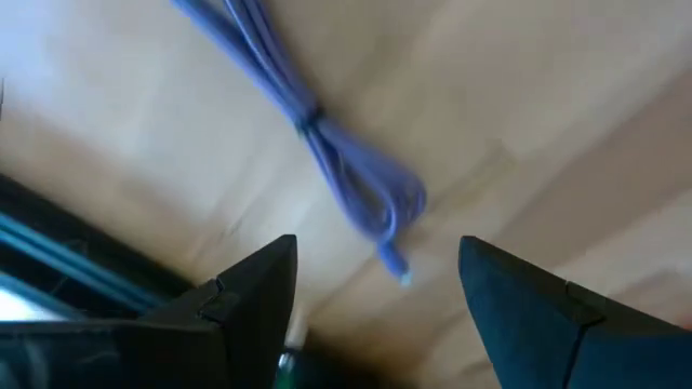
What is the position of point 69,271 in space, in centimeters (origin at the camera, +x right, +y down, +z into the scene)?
(-16.0, 4.3, 19.9)

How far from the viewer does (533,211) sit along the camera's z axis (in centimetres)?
15.0

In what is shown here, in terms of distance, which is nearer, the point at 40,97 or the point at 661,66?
the point at 661,66

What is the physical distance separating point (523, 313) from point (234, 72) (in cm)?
12.7

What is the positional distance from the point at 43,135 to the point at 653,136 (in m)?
0.263

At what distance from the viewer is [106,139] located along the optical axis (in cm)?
16.5

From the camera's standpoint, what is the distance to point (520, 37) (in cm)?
11.5

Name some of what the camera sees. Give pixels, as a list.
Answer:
- purple cable (323,141)

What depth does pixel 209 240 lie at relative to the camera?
0.191 metres

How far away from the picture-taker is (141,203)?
0.603ft

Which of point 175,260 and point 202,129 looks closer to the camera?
point 202,129

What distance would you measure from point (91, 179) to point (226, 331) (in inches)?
6.64

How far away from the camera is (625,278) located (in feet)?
0.529

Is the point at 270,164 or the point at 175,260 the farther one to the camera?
the point at 175,260

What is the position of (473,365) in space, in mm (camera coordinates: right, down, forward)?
(77, 104, 215)

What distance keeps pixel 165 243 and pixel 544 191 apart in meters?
0.194

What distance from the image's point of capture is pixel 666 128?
12.3 centimetres

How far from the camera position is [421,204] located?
6.11 inches
